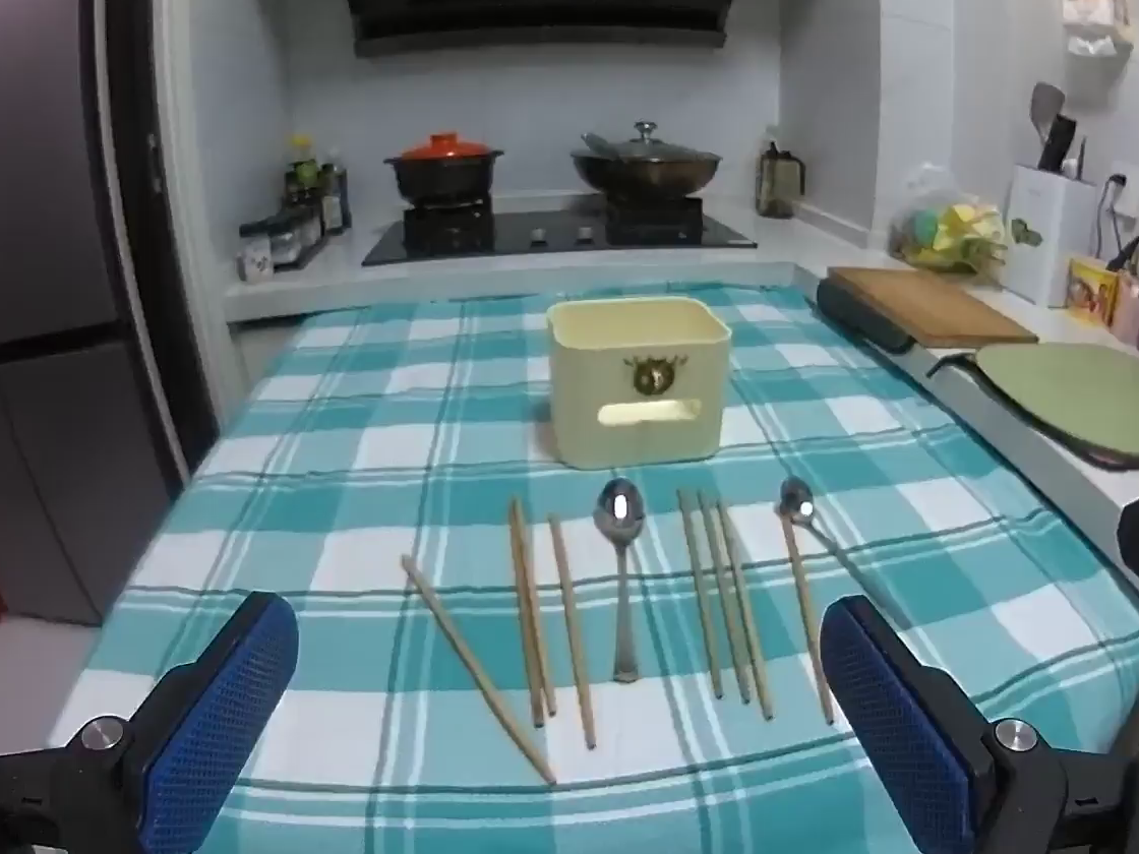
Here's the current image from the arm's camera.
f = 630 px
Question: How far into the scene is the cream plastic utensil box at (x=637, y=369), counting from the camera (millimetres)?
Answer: It's about 543 millimetres away.

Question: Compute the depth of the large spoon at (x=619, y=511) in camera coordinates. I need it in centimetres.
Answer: The depth is 50.1 centimetres.

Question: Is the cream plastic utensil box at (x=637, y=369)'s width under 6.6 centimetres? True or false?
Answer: False

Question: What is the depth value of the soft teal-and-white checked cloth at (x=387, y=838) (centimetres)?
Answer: Maybe 26.9 centimetres.

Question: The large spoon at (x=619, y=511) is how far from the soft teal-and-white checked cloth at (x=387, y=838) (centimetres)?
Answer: I get 30.8 centimetres.

